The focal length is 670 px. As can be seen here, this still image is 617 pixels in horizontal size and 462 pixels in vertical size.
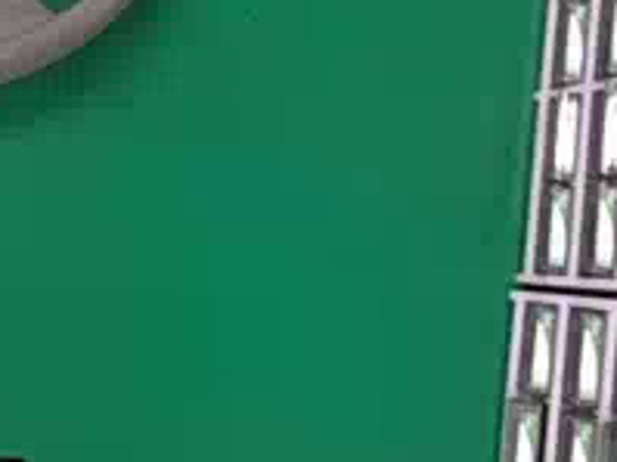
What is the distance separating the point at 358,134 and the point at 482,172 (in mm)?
124

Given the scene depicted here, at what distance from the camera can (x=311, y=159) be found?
475 mm

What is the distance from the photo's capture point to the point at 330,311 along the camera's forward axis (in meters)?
0.482

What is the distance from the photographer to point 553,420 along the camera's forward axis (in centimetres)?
50.8

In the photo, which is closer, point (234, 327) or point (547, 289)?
point (234, 327)

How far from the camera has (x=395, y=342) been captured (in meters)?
0.504

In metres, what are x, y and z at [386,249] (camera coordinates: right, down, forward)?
(0.059, 0.014, 0.505)

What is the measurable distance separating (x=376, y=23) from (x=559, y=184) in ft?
0.658

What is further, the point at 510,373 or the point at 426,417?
the point at 510,373

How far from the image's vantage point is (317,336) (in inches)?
18.77

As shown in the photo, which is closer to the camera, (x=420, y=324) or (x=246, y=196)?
(x=246, y=196)

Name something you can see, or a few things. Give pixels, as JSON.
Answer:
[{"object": "wheel", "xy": [82, 26]}]

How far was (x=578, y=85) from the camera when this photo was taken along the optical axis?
0.544m

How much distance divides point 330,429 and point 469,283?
0.165 metres

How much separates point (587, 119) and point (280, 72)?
0.256 meters

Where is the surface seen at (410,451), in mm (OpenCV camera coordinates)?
(78, 168, 506)

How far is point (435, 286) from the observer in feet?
1.717

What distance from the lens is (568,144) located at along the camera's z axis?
0.540 metres
